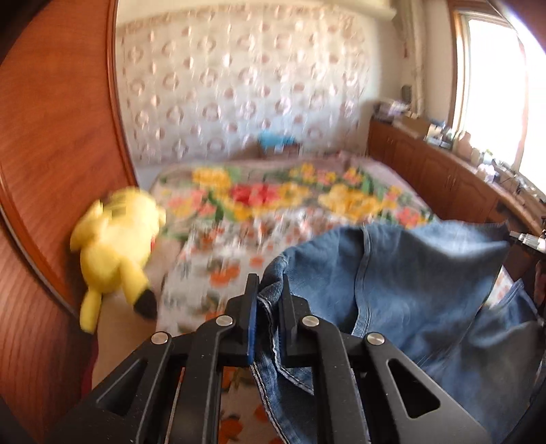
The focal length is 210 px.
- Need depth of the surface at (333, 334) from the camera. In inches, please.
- Around 2.7 inches
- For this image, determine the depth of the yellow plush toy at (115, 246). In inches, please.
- Around 15.5 inches
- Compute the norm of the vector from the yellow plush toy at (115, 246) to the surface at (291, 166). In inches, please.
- Around 37.3 inches
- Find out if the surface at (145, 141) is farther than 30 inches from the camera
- Yes
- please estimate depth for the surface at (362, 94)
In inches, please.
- Around 60.1 inches
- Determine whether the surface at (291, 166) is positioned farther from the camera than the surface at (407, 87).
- No
